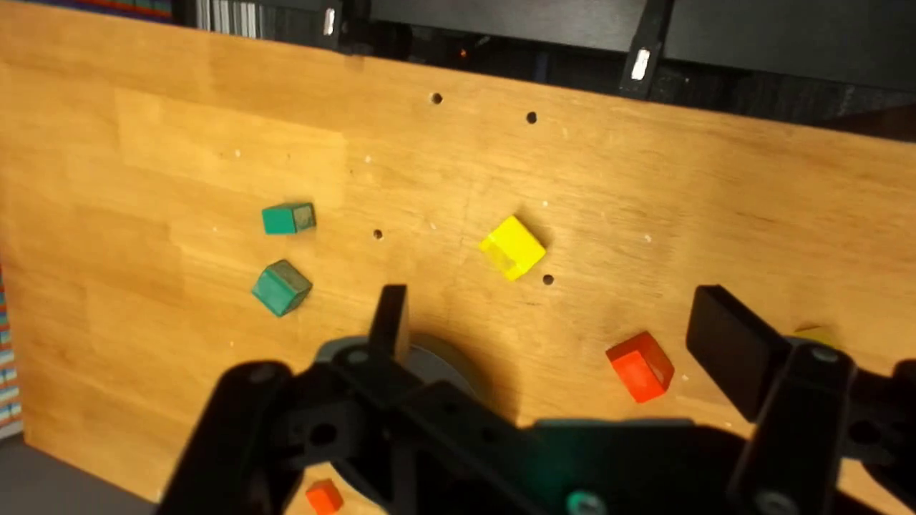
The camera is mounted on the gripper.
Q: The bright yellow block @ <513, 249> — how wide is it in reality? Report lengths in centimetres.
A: About 3.6 centimetres, judging by the image.
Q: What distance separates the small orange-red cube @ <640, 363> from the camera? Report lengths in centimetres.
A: Estimated at 39.8 centimetres.
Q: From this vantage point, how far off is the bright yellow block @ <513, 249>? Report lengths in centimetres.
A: Roughly 40.3 centimetres.
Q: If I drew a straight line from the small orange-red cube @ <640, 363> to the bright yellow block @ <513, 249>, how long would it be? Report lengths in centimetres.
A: It comes to 13.0 centimetres.
